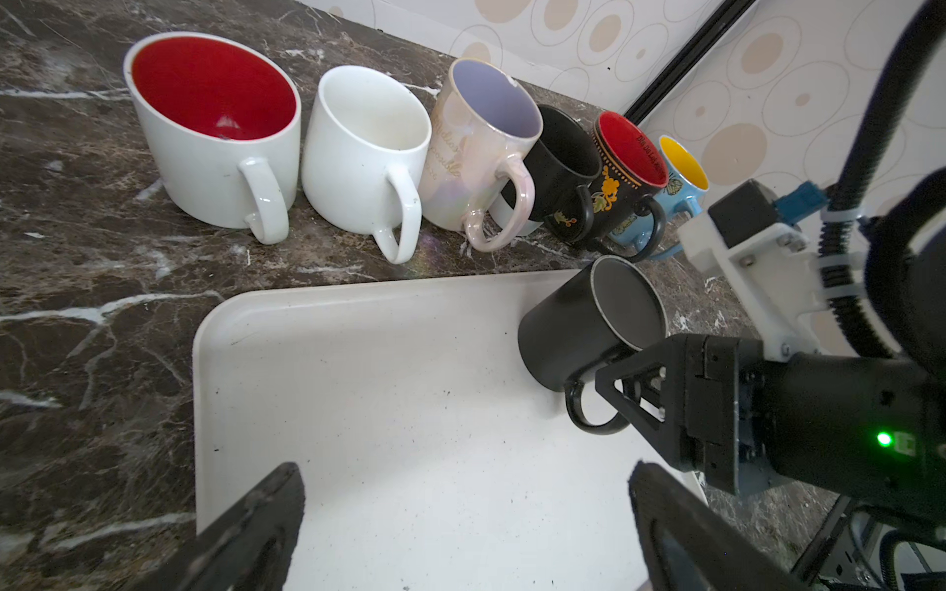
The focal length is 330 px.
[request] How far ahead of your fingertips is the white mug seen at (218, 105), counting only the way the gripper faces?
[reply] 20.6cm
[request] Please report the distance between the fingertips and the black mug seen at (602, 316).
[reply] 17.0cm
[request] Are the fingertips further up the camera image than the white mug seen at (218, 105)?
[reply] no
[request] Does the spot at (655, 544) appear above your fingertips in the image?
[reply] no
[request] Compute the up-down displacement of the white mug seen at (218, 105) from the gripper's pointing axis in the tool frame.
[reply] up by 9.6cm
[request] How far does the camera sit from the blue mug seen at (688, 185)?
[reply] 38.5cm
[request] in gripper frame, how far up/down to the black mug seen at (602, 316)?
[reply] down by 2.7cm
